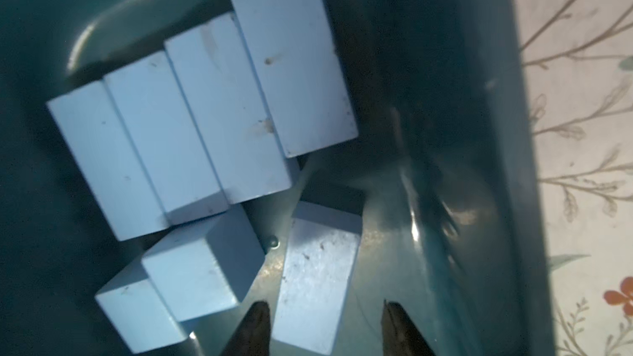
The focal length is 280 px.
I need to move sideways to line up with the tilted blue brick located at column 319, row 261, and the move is 0.3 cm to the left.
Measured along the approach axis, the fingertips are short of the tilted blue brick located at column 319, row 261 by 2.0 cm.
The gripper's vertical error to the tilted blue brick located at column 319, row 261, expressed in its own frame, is 0.4 cm up.
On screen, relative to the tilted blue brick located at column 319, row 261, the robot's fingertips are lower.
